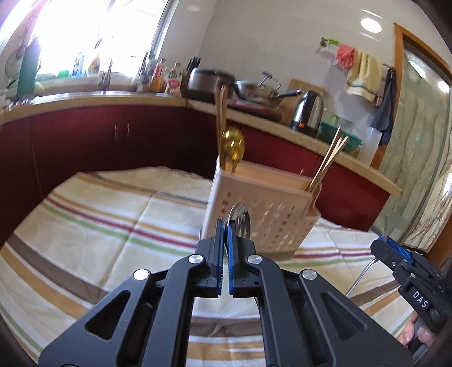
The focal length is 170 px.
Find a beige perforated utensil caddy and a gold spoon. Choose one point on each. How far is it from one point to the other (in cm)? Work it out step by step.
Beige perforated utensil caddy: at (283, 211), depth ≈ 23.2 cm
Gold spoon: at (233, 139), depth ≈ 23.8 cm
Difference in the image plane ≈ 12.2 cm
Depth difference = 23.8 - 23.2 = 0.6 cm
Straight-line distance = sqrt(difference in the image plane^2 + depth difference^2) = sqrt(12.2^2 + 0.6^2) = 12.2 cm
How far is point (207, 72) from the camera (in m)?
0.90
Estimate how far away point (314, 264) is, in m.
0.29
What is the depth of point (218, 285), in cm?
6.6
